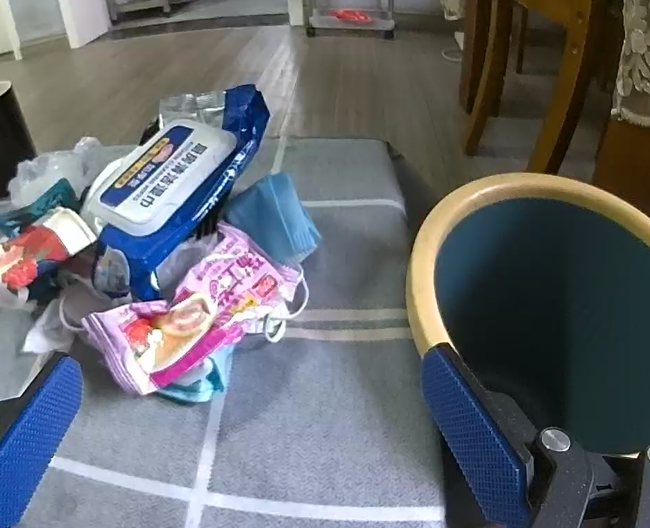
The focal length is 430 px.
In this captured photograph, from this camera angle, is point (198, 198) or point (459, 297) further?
point (459, 297)

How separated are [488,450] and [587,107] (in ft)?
4.530

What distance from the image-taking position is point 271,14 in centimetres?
174.9

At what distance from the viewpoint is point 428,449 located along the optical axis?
0.213m

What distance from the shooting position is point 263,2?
1.967 meters

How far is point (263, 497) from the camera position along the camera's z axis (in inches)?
7.62

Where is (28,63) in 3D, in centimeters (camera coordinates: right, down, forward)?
(-148.6, -102.9, 162.3)

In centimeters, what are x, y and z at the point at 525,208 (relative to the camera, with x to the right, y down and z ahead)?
(17.5, -4.5, 34.0)

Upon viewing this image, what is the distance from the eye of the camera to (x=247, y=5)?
195.0cm

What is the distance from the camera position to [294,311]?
0.917 ft

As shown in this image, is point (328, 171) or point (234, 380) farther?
point (328, 171)

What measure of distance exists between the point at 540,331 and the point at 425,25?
153.6 centimetres

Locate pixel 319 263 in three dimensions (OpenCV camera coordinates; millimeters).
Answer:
(-4, 0, 311)

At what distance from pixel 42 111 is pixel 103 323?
4.457 ft

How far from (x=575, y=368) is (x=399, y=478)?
30.6 cm

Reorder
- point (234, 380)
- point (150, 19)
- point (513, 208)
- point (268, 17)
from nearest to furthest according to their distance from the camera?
1. point (234, 380)
2. point (513, 208)
3. point (268, 17)
4. point (150, 19)

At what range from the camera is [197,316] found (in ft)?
0.703

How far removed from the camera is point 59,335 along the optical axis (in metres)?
0.250

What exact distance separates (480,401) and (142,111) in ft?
3.868

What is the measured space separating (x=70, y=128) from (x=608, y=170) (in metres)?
1.234

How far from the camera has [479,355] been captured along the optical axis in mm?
445

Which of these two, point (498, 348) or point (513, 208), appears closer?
point (513, 208)

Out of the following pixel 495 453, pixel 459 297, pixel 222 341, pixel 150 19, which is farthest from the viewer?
pixel 150 19
